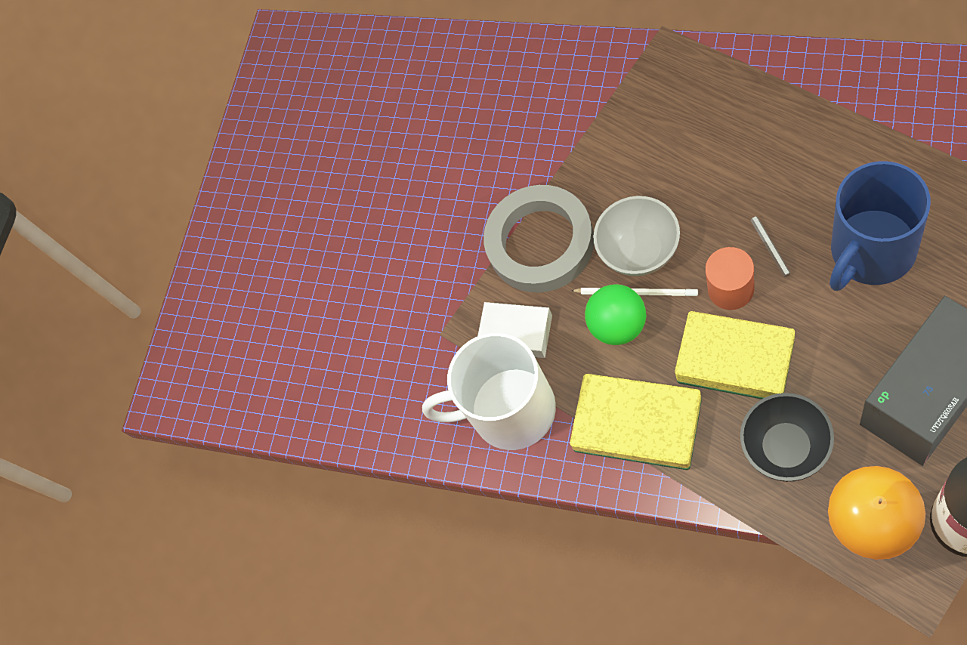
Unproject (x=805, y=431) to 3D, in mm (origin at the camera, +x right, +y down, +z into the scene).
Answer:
(303, 103, 1116)

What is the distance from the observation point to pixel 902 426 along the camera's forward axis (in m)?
1.033

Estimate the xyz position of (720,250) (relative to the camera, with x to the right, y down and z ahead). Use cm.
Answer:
(23.0, -7.0, 115.3)

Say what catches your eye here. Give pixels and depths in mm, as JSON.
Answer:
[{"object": "cylinder", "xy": [730, 278], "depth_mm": 1140}]

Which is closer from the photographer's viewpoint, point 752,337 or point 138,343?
point 752,337

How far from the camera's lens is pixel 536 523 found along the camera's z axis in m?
2.028

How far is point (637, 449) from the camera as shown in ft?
3.687

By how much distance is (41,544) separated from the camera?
221.9cm

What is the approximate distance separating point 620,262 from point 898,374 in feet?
0.997

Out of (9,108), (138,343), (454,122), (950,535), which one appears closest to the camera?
(950,535)

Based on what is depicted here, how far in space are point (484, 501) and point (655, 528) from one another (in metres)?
0.298

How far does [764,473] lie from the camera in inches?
42.53

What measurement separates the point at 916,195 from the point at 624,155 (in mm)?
308

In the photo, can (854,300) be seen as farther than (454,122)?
No

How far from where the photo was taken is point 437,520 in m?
2.069

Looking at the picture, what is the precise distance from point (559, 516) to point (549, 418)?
0.895 meters

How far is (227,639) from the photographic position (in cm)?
207.3

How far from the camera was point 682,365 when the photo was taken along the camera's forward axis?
1.138m
